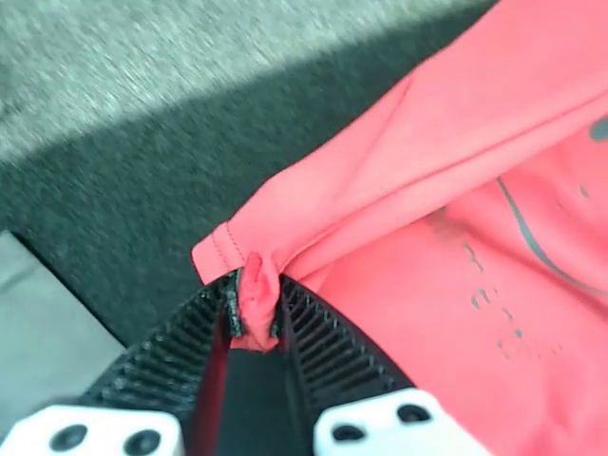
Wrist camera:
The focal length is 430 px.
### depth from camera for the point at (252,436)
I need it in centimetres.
21.5 cm.

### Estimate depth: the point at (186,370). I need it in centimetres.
9.0 cm.

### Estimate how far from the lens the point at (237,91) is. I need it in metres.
0.172 m.

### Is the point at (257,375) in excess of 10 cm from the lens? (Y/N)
Y.

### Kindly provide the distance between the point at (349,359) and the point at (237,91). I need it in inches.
4.7 in.

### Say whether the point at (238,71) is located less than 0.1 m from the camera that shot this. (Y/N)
N.

